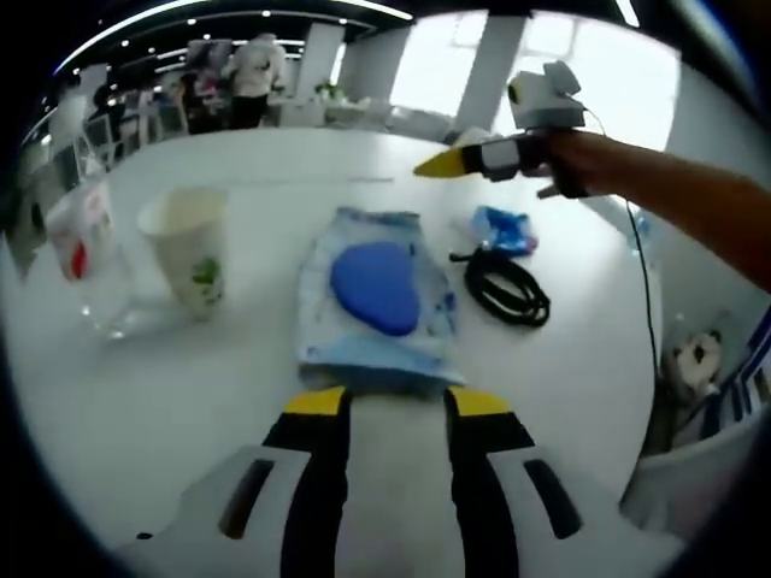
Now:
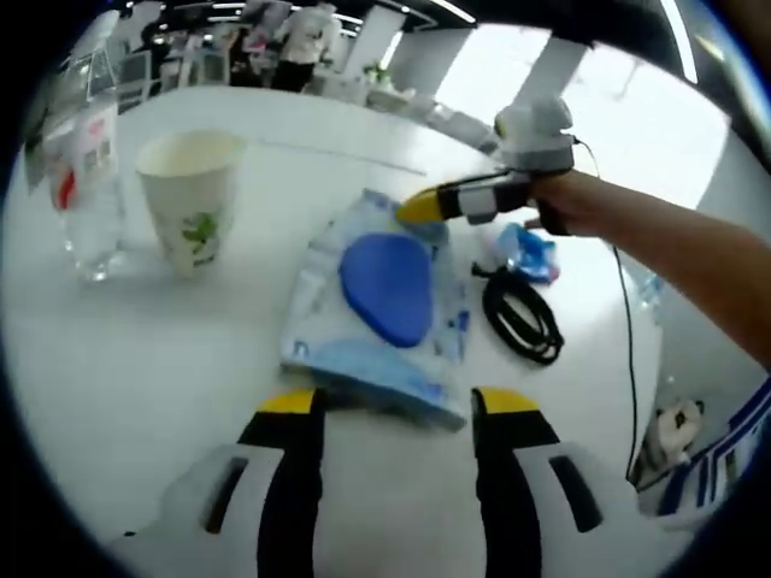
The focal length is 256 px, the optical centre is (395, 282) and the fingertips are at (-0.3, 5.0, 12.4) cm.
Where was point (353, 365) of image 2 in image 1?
[360, 356]
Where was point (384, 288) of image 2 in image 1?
[374, 289]
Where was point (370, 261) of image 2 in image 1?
[356, 270]
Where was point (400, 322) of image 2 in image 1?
[393, 315]
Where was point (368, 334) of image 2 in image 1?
[367, 330]
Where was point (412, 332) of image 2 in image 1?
[405, 322]
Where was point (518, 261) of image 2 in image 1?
[494, 240]
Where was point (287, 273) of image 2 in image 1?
[286, 296]
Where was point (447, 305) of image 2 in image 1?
[432, 292]
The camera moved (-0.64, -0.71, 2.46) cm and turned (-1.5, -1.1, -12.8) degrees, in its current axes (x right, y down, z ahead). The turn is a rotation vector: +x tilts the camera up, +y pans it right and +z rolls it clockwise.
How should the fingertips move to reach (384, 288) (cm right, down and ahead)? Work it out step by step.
In image 1: (374, 289)
Lens distortion: small
With the camera's turn undone = (374, 289) rotated by (1.5, 1.1, 12.8) degrees = (379, 278)
Shift in y = 278 - 288 = -10 px
Pixels from centre = 278 - 282 = -4 px
Depth = (focal length × move down - pixels from centre × move ahead) / shift = (256 × (-0.71) - (-4) × 2.46) / (-10) = (-181.76 - (-9.84)) / (-10) = -171.92 / (-10) = 17.2 cm
Right of the camera = (x - centre x) × depth / focal length = (384 - 395) × 17.2 / 256 = -0.7 cm
Down from the camera = (y - centre y) × depth / focal length = (288 - 282) × 17.2 / 256 = 0.4 cm
Offset = (right, down, depth) - fingertips = (-0.7, 0.4, 17.2) - (-0.3, 5.0, 12.4) = (-0.4, -4.6, 4.8) cm
Between the fingers? no
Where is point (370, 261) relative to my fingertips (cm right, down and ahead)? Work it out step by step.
In image 1: (356, 270)
Lens distortion: small
With the camera's turn undone = (356, 270) rotated by (1.5, 1.1, 12.8) degrees = (365, 256)
Shift in x = 365 - 370 = -5 px, too small to triangulate
Depth ≈ 18.6 cm
Right of the camera = (x - centre x) × depth / focal length = (370 - 395) × 18.6 / 256 = -1.8 cm
Down from the camera = (y - centre y) × depth / focal length = (261 - 282) × 18.6 / 256 = -1.5 cm
Offset = (right, down, depth) - fingertips = (-1.8, -1.5, 18.6) - (-0.3, 5.0, 12.4) = (-1.5, -6.5, 6.2) cm
Between the fingers? no
